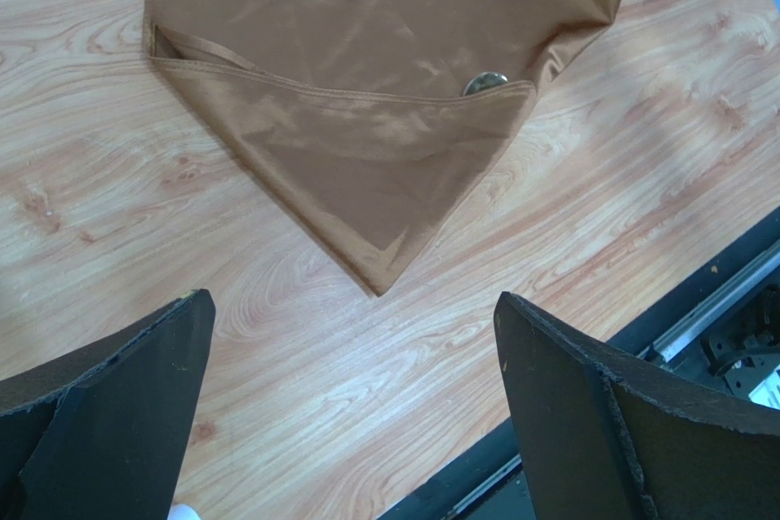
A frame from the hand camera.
> gripper pushed 100 millimetres where it points... still short of the napkin at (378, 37)?
a) No
b) Yes
b) Yes
> I need to center on the napkin at (378, 37). Shift left or right?
a) left
b) right
b) right
